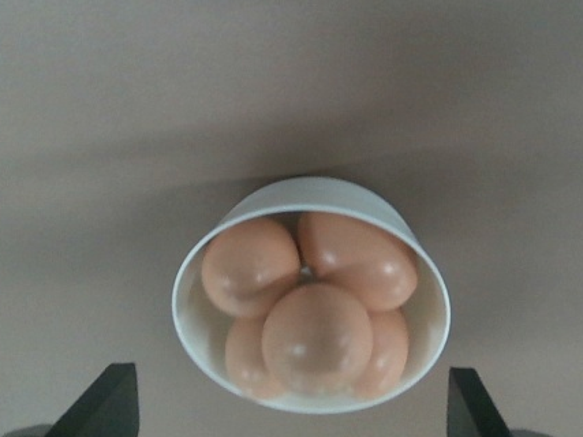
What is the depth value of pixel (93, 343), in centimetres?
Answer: 31.7
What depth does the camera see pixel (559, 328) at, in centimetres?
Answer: 28.4
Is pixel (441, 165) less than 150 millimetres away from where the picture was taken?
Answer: no
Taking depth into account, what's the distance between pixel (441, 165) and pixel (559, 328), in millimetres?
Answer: 125
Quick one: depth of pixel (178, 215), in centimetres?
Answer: 26.4
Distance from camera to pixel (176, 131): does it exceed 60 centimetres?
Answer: no
